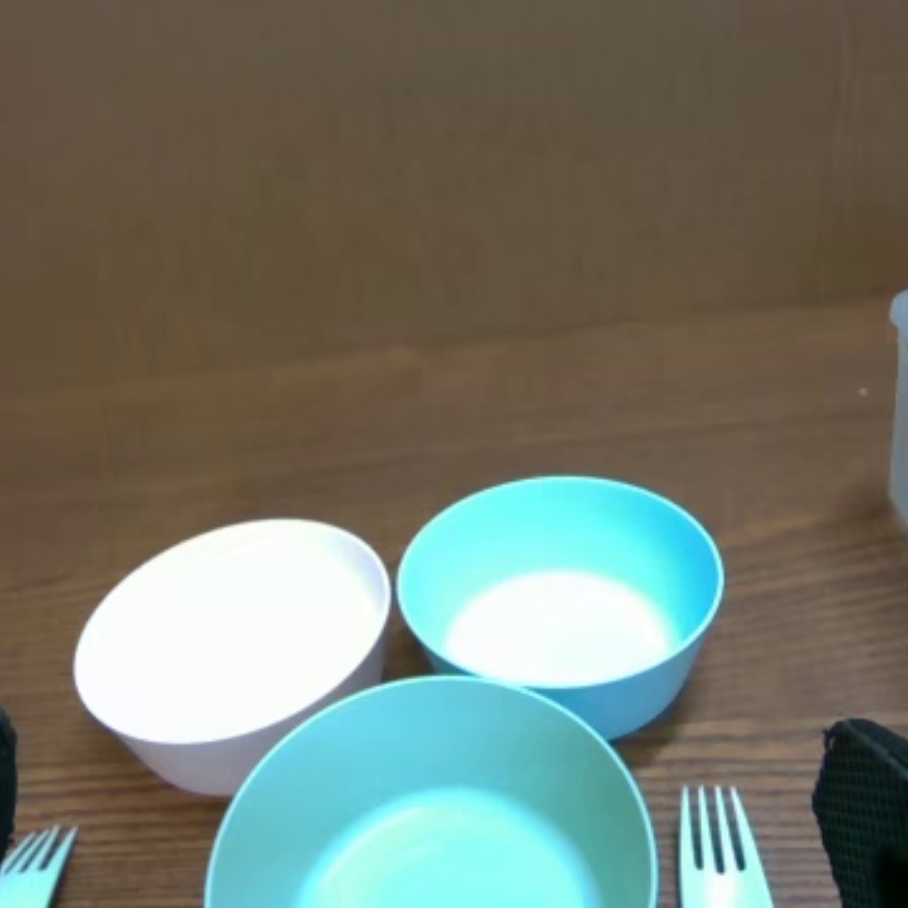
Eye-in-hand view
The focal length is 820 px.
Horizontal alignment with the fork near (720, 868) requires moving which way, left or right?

Hmm, right.

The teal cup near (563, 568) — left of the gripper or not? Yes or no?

No

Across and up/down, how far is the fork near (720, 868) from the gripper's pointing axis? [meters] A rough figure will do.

You'd move 0.09 m right and 0.15 m down.

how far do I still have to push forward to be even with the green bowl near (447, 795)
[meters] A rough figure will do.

About 0.12 m, forward only.

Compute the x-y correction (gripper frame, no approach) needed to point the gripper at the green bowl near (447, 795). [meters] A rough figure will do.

Shift 0.01 m right and 0.15 m down.

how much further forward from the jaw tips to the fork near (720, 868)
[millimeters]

95 mm more.

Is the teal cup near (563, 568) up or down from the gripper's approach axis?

The gripper should go down.

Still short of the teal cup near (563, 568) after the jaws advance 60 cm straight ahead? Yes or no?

No

